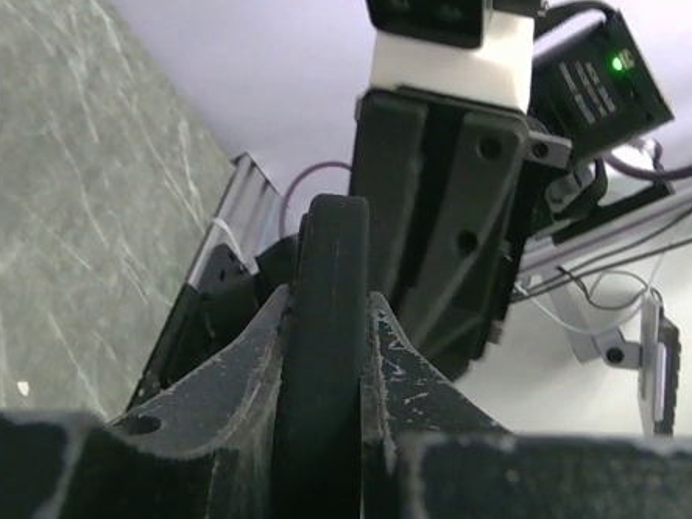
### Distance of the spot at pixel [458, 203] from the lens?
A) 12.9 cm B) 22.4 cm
B

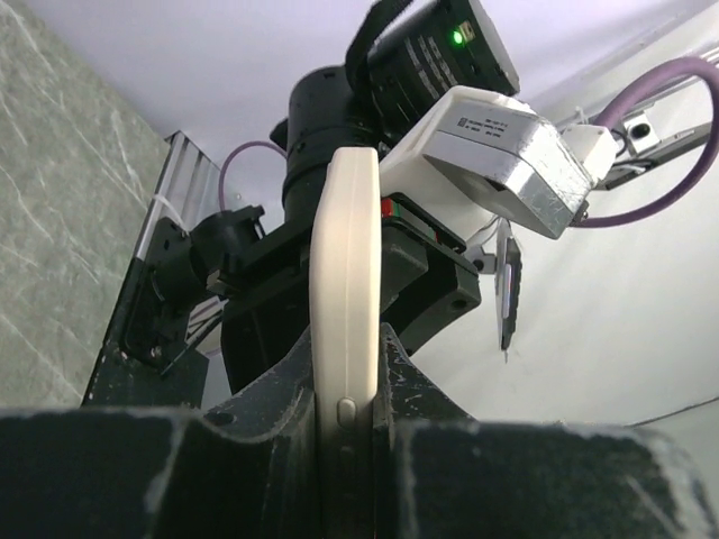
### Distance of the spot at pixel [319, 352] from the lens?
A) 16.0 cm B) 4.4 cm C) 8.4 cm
C

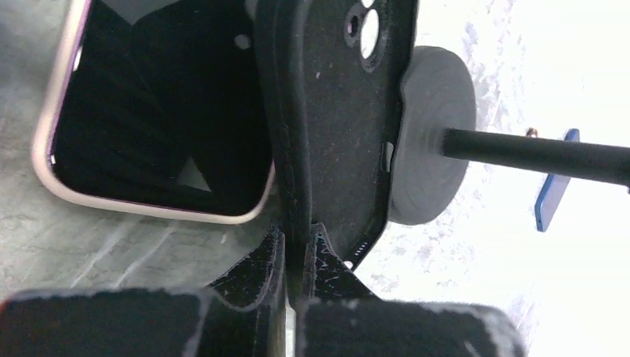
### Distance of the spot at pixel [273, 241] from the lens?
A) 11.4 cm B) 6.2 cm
A

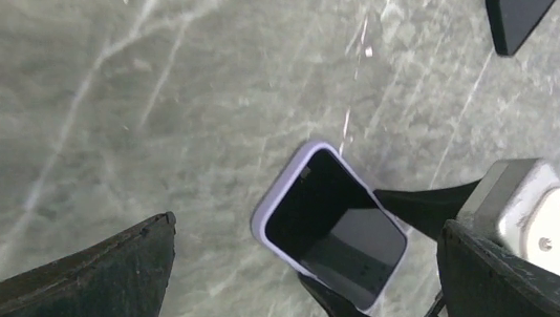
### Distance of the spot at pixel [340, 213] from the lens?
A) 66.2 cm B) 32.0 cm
B

